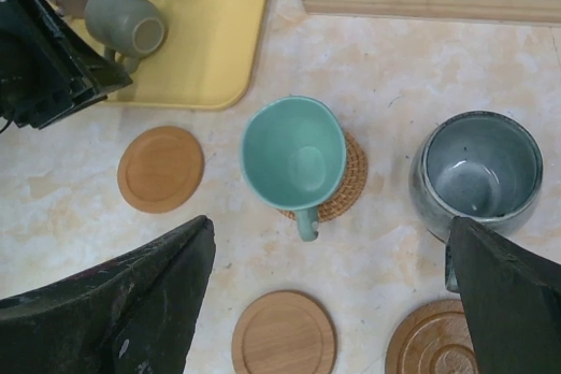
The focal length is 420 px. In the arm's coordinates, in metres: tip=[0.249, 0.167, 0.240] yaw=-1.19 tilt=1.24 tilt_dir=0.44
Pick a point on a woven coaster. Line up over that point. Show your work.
Woven coaster: pixel (355, 159)
Where the gripper would land: (379, 286)
Error right in the image ≈ -0.019 m
Error up in the image ≈ 0.113 m
Image right, in the arm's axes = (cos(yaw), sin(yaw)) = (cos(-1.19), sin(-1.19)) = (0.372, -0.928)
Image up, in the arm's axes = (-sin(yaw), cos(yaw)) = (0.928, 0.372)
Move = error right × image right + error up × image up = -0.019 × (0.372, -0.928) + 0.113 × (0.928, 0.372) = (0.098, 0.060) m
New position = tip + move = (0.249, 0.167) + (0.098, 0.060) = (0.347, 0.227) m
Length of the move = √(0.098² + 0.060²) = 0.115 m
Lined up already (within 0.02 m)? 0.115 ≥ 0.02, so no
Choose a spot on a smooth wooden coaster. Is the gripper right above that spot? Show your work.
Smooth wooden coaster: pixel (283, 342)
Where the gripper would land: (379, 286)
Error right in the image ≈ -0.082 m
Error up in the image ≈ -0.045 m
Image right, in the arm's axes = (cos(yaw), sin(yaw)) = (cos(-1.19), sin(-1.19)) = (0.372, -0.928)
Image up, in the arm's axes = (-sin(yaw), cos(yaw)) = (0.928, 0.372)
Move = error right × image right + error up × image up = -0.082 × (0.372, -0.928) + (-0.045) × (0.928, 0.372) = (-0.072, 0.059) m
New position = tip + move = (0.249, 0.167) + (-0.072, 0.059) = (0.177, 0.226) m
Length of the move = √((-0.072)² + 0.059²) = 0.093 m
Lined up (within 0.02 m)? 0.093 ≥ 0.02, so no
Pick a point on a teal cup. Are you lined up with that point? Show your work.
Teal cup: pixel (292, 144)
Where the gripper would land: (379, 286)
Error right in the image ≈ -0.073 m
Error up in the image ≈ 0.123 m
Image right, in the arm's axes = (cos(yaw), sin(yaw)) = (cos(-1.19), sin(-1.19)) = (0.372, -0.928)
Image up, in the arm's axes = (-sin(yaw), cos(yaw)) = (0.928, 0.372)
Move = error right × image right + error up × image up = -0.073 × (0.372, -0.928) + 0.123 × (0.928, 0.372) = (0.087, 0.113) m
New position = tip + move = (0.249, 0.167) + (0.087, 0.113) = (0.336, 0.280) m
Length of the move = √(0.087² + 0.113²) = 0.143 m
Lined up (within 0.02 m)? 0.143 ≥ 0.02, so no
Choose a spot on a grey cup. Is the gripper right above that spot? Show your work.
Grey cup: pixel (123, 19)
Where the gripper would land: (379, 286)
Error right in the image ≈ -0.242 m
Error up in the image ≈ 0.250 m
Image right, in the arm's axes = (cos(yaw), sin(yaw)) = (cos(-1.19), sin(-1.19)) = (0.372, -0.928)
Image up, in the arm's axes = (-sin(yaw), cos(yaw)) = (0.928, 0.372)
Move = error right × image right + error up × image up = -0.242 × (0.372, -0.928) + 0.250 × (0.928, 0.372) = (0.142, 0.318) m
New position = tip + move = (0.249, 0.167) + (0.142, 0.318) = (0.391, 0.485) m
Length of the move = √(0.142² + 0.318²) = 0.348 m
Lined up (within 0.02 m)? 0.348 ≥ 0.02, so no
